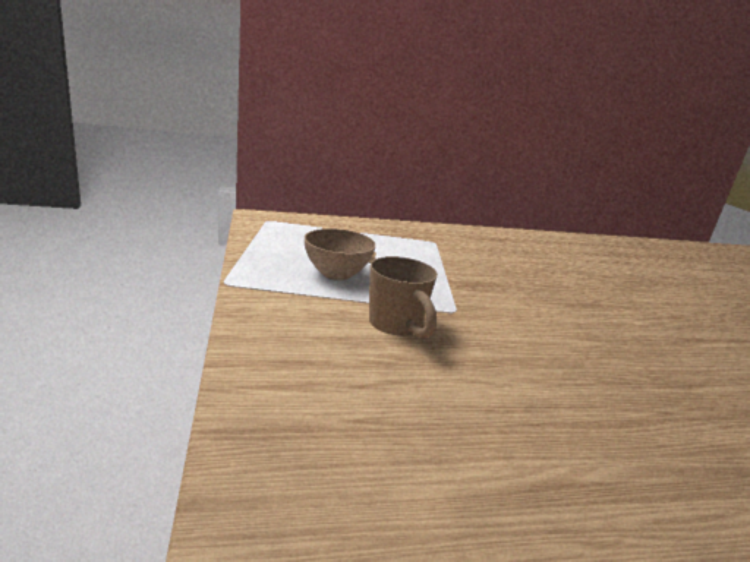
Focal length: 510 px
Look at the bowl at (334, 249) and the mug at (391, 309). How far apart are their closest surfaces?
5.1 cm.

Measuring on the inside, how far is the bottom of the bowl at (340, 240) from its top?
4.3 cm.

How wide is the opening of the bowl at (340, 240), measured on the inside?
8.8 cm.

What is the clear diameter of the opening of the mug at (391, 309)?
7.0 cm.

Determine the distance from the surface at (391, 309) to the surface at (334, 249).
19.0 cm.

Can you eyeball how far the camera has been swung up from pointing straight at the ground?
67°.

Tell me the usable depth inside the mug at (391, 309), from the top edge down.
5.8 cm.

